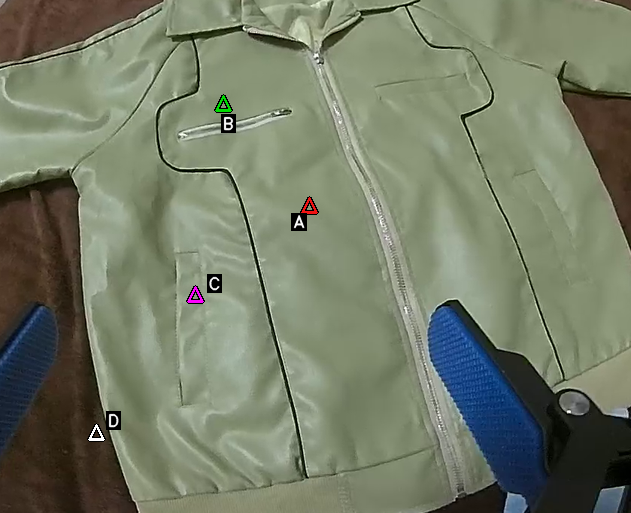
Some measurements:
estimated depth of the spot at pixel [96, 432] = 33 cm
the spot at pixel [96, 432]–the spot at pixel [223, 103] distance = 34 cm
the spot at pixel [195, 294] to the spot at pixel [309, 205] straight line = 13 cm
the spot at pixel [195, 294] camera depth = 38 cm
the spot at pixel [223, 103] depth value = 45 cm
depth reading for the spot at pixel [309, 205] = 41 cm
